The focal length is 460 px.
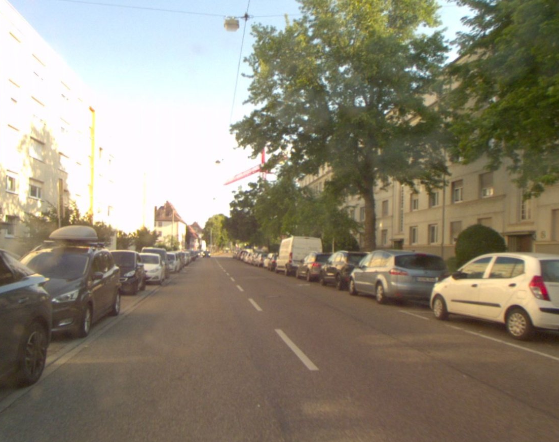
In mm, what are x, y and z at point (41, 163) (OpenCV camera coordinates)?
(-16762, -3994, 30436)

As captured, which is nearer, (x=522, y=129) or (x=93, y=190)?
(x=522, y=129)

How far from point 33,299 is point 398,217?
45078 mm

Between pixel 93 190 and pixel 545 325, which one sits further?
pixel 93 190

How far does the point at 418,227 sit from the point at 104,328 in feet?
121

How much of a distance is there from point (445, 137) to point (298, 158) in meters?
8.57

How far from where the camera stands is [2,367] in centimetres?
406

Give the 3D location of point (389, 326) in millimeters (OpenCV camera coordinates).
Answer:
(2235, 2261, 10131)

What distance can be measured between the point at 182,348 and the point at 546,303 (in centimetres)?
605

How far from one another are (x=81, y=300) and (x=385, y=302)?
8.76 m

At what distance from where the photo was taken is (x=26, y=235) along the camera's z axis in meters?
27.9

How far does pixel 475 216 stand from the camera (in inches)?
1358

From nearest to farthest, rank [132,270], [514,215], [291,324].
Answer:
[291,324] → [132,270] → [514,215]

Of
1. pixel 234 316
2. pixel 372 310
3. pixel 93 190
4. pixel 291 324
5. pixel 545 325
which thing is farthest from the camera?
pixel 93 190

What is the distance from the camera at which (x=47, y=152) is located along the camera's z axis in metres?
31.5

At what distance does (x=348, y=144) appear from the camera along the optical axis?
2939cm

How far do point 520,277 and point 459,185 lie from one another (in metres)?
29.5

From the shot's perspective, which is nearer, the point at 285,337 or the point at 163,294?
the point at 285,337

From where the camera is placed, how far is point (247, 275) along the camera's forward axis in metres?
27.2

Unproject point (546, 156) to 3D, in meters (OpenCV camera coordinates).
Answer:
(7.44, -1.76, 14.86)

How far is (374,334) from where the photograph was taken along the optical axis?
9.12 m

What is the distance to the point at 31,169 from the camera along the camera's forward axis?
2887cm

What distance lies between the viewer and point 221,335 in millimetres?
8791
